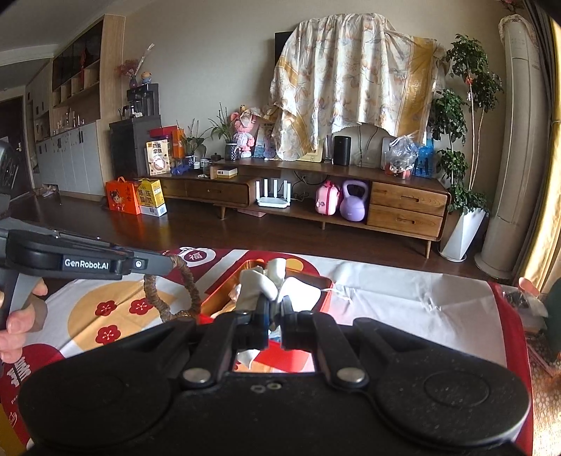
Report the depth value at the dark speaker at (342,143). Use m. The depth is 1.68 m.
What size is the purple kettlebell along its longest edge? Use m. It's 0.26 m long.
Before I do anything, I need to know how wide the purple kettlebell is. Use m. Maybe 0.14 m.
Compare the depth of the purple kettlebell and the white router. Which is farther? The white router is more distant.
